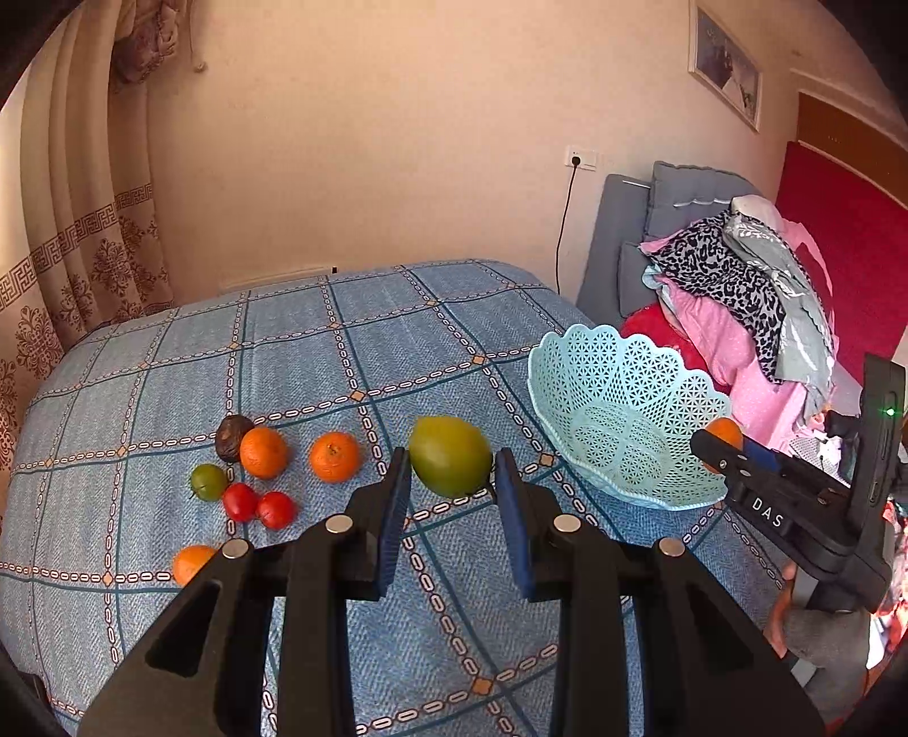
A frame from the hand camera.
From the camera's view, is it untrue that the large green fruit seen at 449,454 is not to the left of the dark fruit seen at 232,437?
no
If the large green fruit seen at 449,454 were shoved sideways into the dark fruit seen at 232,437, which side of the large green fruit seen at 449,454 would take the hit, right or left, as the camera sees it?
left
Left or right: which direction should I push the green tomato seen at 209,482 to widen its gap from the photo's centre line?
left
